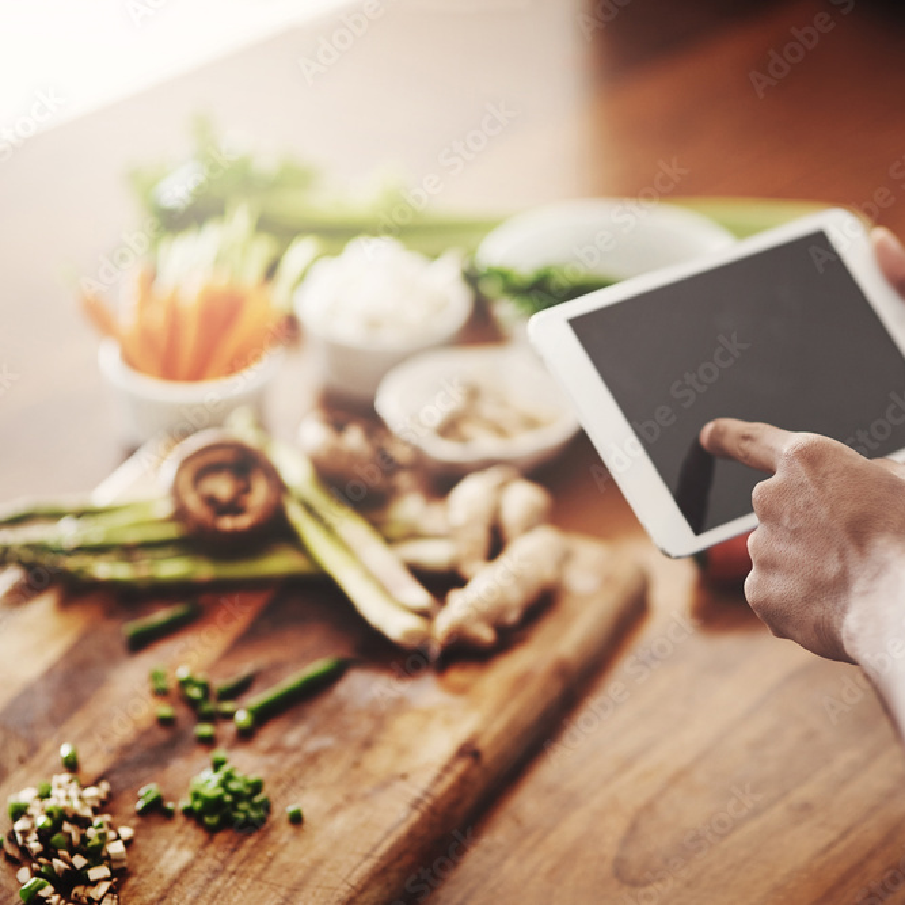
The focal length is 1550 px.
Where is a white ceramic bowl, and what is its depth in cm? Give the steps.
Position in the image: (601, 236)
Edge pixels: (479, 244), (732, 234)
Size in the image = sqrt((732 - 479)^2 + (244 - 234)^2) = 253 px
Real size: about 16.6 cm
Depth = focal length * real size / size in the image = 1550 * 16.6 / 253 = 101.7 cm
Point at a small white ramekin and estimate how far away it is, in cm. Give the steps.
Position in the image: (181, 395)
Edge pixels: (116, 398), (265, 391)
Size in the image = sqrt((265 - 116)^2 + (398 - 391)^2) = 149 px
Real size: about 8.8 cm
Depth = focal length * real size / size in the image = 1550 * 8.8 / 149 = 91.5 cm
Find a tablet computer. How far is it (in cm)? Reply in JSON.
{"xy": [749, 368], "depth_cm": 76.4}
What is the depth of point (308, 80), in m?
1.282
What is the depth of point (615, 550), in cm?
87.2
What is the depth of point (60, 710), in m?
0.788
